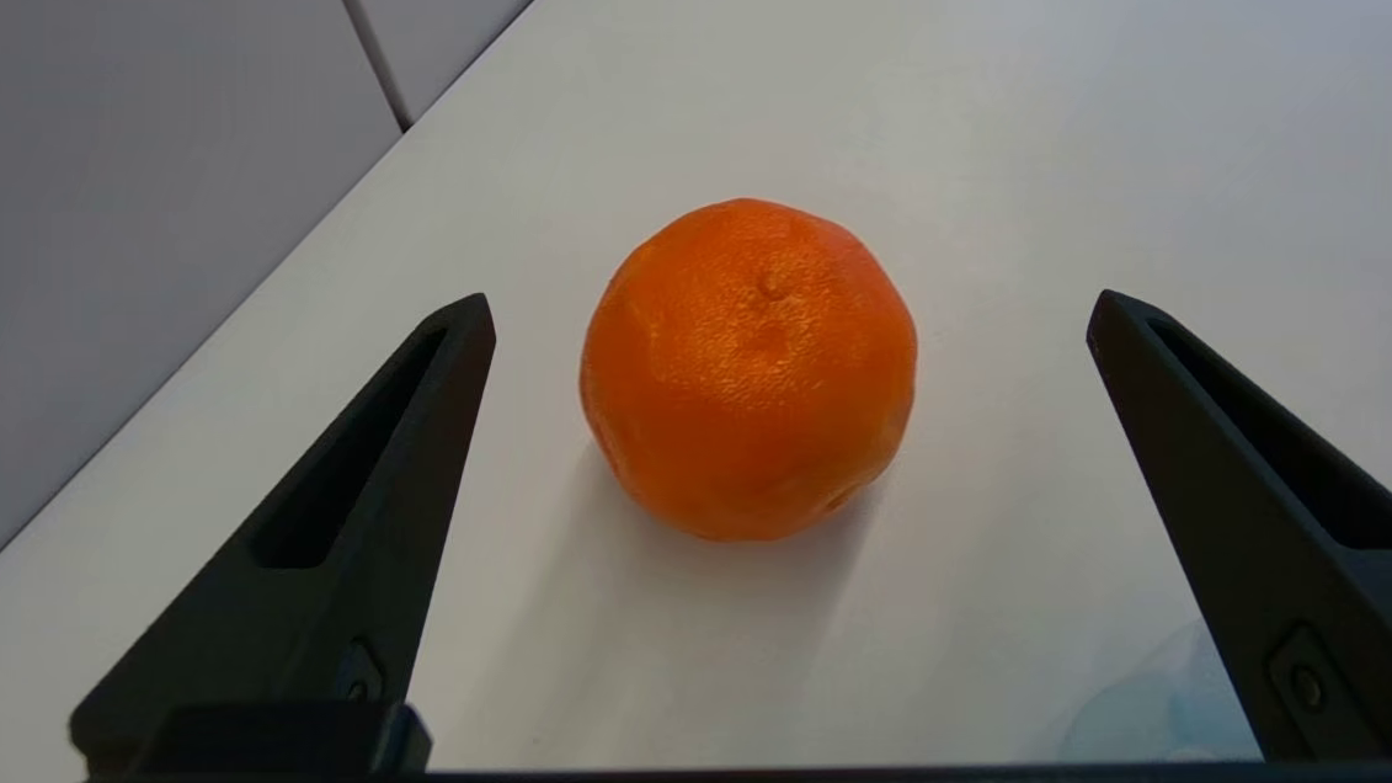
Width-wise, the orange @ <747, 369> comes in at 7.1 cm.
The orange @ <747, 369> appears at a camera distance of 14.9 cm.
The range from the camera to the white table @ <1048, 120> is 28.0 cm.
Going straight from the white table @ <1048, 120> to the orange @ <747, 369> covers 19.0 cm.
